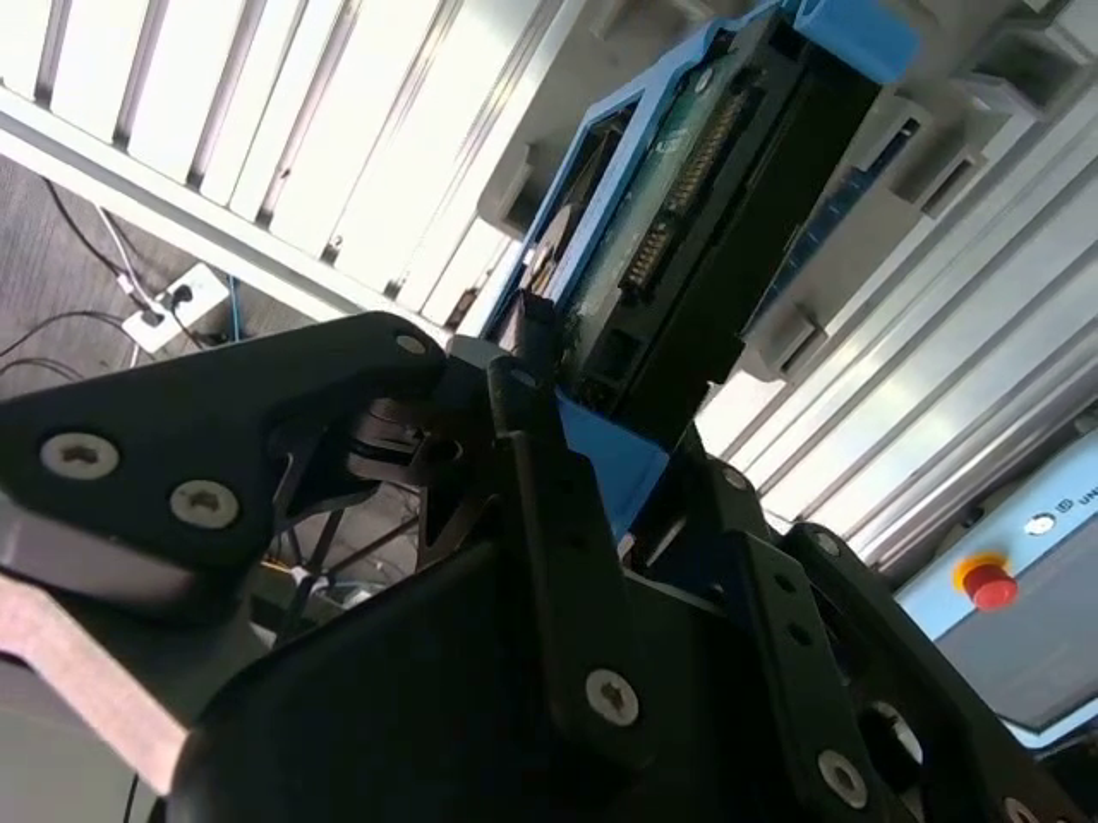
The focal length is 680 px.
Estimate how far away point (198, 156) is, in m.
0.365
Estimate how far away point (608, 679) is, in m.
0.066
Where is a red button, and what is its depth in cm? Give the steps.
Position in the image: (992, 590)
Edges: (977, 566), (1003, 605)
Span in the image = √((1003 - 977)² + (605 - 566)²) = 47 px
True span ≈ 3.0 cm
Distance = focal length × true span / span in the image = 680 × 3.0 / 47 = 43.4 cm
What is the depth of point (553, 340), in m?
0.143
